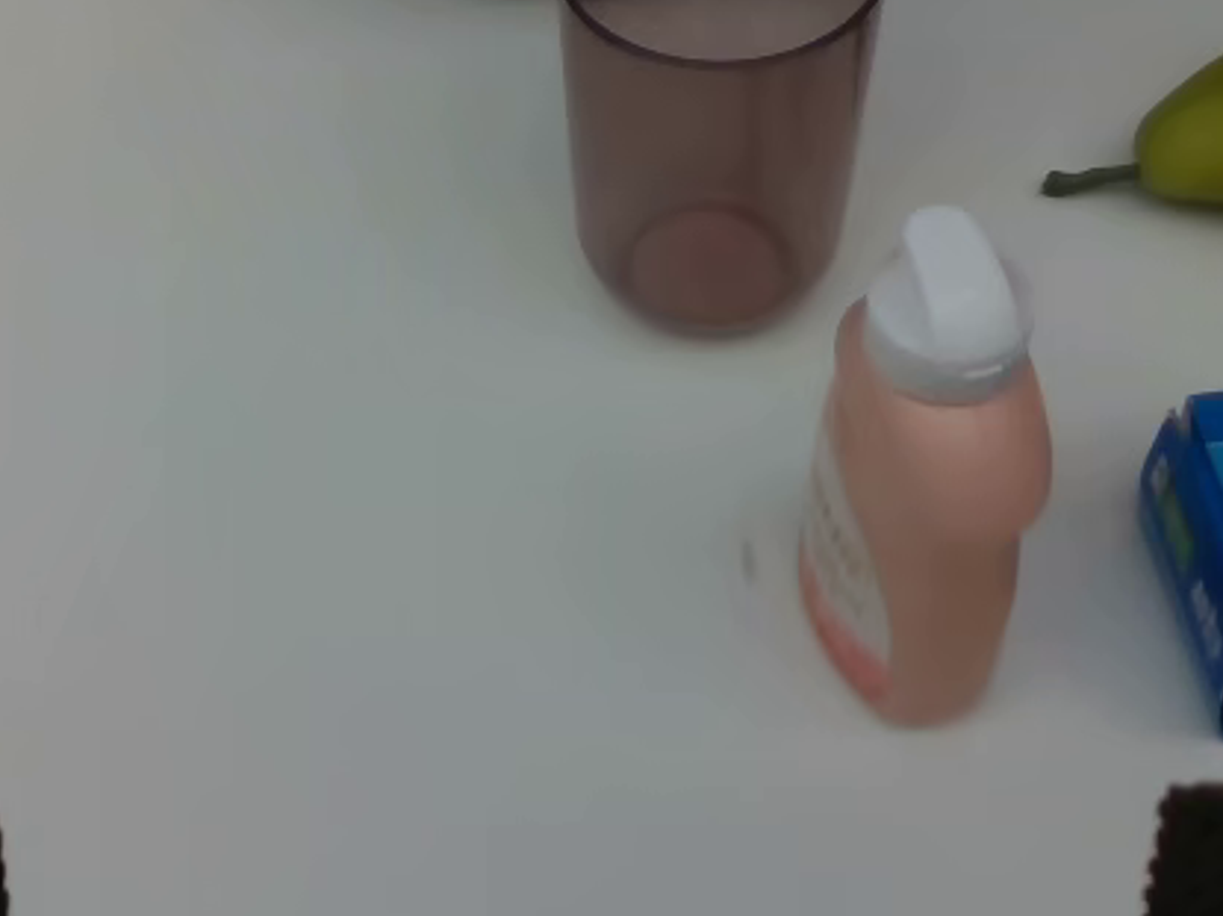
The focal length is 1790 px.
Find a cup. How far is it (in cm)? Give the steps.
Position in the image: (714, 78)
Edges: (565, 65), (860, 118)
Span in pixels = sqrt((860 - 565)**2 + (118 - 65)**2) = 300 px
True span ~ 5.3 cm
Distance = focal length * true span / span in pixels = 1790 * 5.3 / 300 = 31.6 cm
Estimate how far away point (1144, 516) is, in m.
0.325
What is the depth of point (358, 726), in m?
0.313
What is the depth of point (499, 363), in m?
0.357
